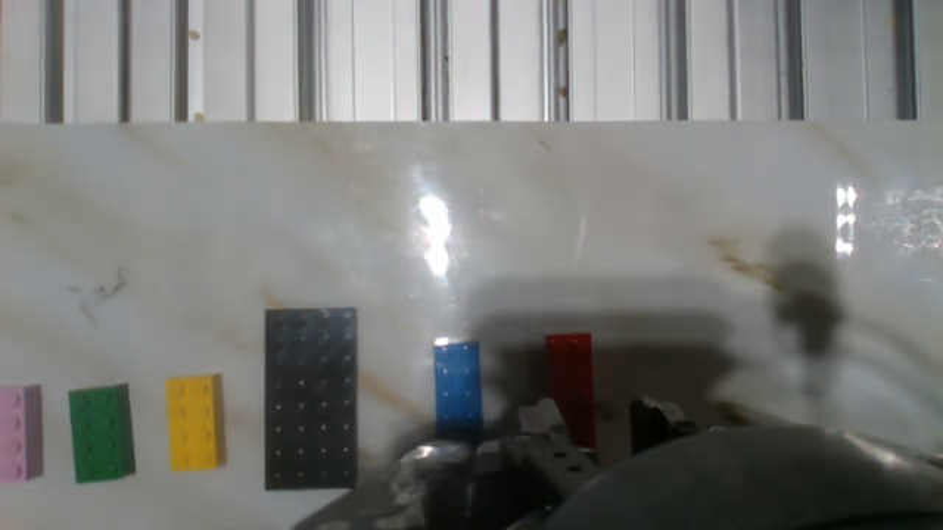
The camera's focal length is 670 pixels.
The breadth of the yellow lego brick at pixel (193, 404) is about 0.02 m.
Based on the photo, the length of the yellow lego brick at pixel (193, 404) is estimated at 0.03 m.
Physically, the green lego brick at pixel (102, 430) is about 0.03 m in length.
